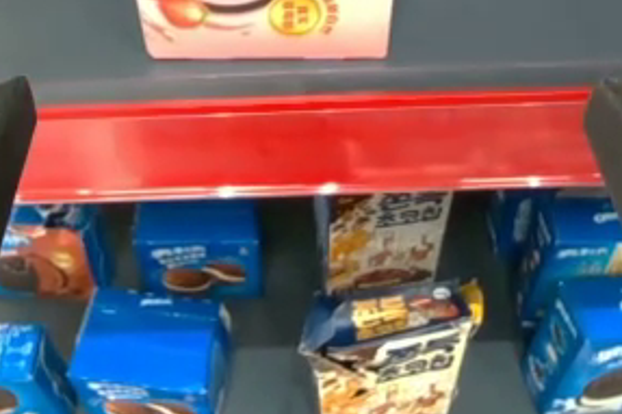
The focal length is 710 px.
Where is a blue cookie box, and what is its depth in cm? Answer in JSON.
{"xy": [189, 233], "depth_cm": 60.6}
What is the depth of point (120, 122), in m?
0.263
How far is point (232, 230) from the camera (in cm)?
60.6
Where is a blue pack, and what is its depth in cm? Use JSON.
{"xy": [597, 360], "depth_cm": 50.1}
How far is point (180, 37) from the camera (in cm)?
26.7
